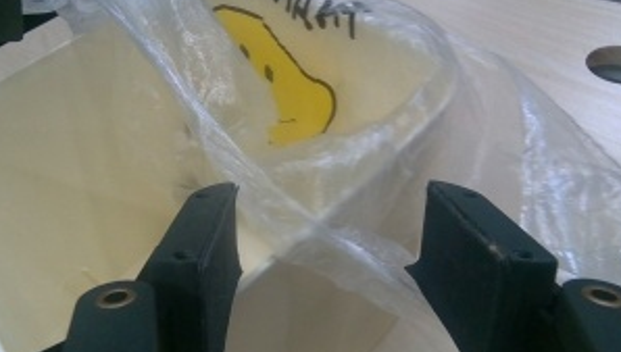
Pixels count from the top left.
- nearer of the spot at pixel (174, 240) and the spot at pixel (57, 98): The spot at pixel (174, 240)
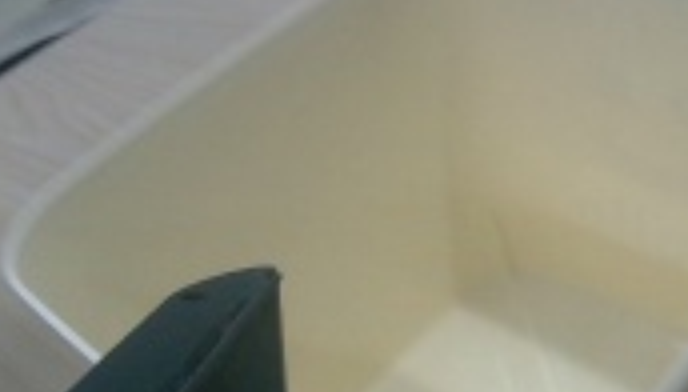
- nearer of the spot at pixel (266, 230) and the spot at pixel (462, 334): The spot at pixel (266, 230)
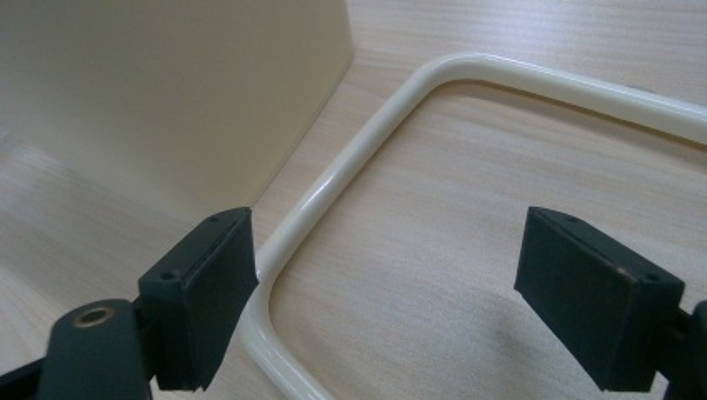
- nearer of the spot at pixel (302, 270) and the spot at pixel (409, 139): The spot at pixel (302, 270)
